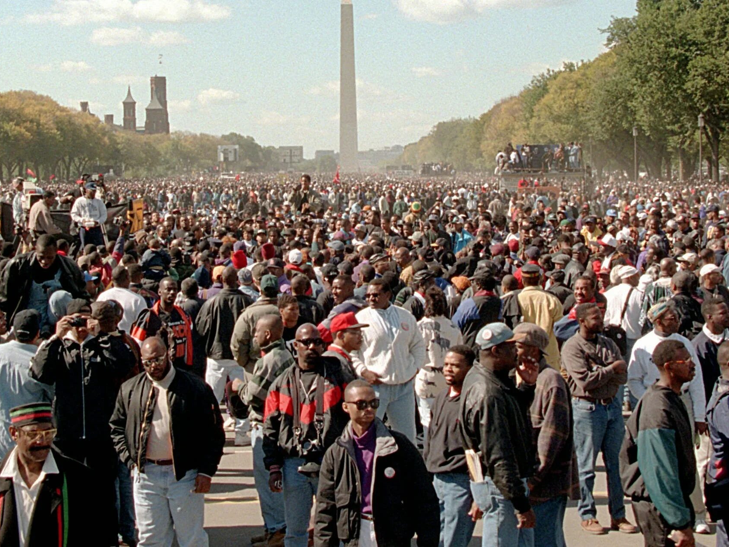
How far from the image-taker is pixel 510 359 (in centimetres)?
541

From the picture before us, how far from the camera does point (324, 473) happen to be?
517cm

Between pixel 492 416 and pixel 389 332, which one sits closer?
pixel 492 416

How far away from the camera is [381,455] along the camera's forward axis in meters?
5.04

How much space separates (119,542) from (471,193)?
32097 millimetres

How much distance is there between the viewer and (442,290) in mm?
10024

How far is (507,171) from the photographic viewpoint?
39589 millimetres

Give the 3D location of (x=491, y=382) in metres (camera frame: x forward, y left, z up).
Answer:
(5.36, -0.66, -0.56)

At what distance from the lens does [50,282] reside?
928 cm

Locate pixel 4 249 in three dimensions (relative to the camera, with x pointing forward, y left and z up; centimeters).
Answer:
(1230, 429, 28)

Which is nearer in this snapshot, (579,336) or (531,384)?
(531,384)

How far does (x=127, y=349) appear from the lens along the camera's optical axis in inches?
260

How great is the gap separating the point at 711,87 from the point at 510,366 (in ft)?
160

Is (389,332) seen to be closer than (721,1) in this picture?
Yes

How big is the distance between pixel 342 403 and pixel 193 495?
100cm

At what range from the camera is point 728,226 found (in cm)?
1621

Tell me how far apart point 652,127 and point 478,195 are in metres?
24.8

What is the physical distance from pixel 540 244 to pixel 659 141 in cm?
5835

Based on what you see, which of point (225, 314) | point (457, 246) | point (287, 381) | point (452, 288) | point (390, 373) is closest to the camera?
point (287, 381)

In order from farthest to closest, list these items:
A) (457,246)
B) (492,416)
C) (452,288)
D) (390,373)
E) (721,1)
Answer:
(721,1) > (457,246) > (452,288) > (390,373) > (492,416)

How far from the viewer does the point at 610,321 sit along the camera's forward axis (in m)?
9.52

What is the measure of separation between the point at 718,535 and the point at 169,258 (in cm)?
807

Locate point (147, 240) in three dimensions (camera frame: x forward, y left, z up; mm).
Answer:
(14096, 2947, 442)
